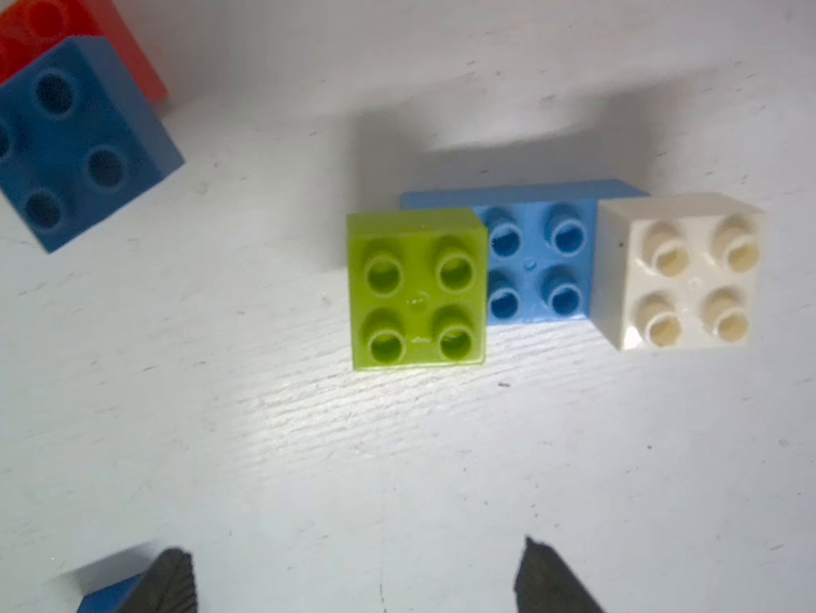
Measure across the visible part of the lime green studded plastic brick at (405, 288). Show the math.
True size ~ 3.0 cm
Edges: (350, 291), (485, 285)
Apparent size = sqrt((485 - 350)**2 + (291 - 285)**2) = 135 px
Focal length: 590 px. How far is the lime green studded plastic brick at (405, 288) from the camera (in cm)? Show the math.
Distance = focal length * true size / apparent size = 590 * 3.0 / 135 = 13.1 cm
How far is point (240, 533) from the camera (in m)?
0.20
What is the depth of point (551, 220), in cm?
14.2
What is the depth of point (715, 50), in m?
0.15
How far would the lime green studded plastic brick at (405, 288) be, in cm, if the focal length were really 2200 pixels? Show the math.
Distance = focal length * true size / apparent size = 2200 * 3.0 / 135 = 48.9 cm
